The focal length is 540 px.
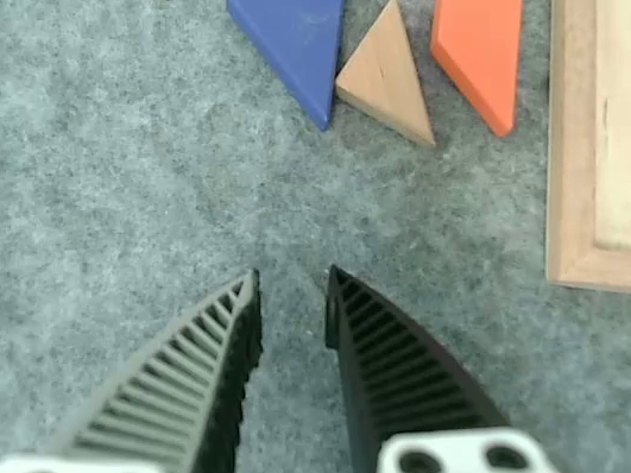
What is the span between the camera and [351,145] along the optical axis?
0.159m

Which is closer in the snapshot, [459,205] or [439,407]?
[439,407]

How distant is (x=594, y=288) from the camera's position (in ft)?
0.499

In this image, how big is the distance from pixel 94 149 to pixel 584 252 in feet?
0.464

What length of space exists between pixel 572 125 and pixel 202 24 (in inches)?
4.52

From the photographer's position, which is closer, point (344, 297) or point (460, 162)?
point (344, 297)

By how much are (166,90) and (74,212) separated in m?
0.045

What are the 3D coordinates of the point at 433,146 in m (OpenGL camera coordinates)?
(0.035, 0.026, -0.157)

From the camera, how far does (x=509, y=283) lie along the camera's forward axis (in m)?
0.152

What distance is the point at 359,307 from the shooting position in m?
0.123

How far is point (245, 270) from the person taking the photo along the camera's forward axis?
0.496 feet

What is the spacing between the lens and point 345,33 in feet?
0.543

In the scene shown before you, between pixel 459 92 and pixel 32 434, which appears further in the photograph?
pixel 459 92

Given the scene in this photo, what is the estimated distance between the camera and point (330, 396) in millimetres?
146

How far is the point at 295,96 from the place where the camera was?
157 mm

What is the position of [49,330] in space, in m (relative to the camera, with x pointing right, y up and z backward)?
(-0.072, -0.025, -0.147)

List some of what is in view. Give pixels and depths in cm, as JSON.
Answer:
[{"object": "square wooden tray", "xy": [569, 112], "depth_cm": 15.6}, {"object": "tan triangle", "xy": [387, 76], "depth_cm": 15.4}, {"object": "orange parallelogram", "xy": [477, 24], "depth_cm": 15.4}, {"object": "blue triangle", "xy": [297, 17], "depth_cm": 15.6}, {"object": "grey felt-like tabletop", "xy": [83, 171], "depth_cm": 15.6}]

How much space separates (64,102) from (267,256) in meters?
0.076
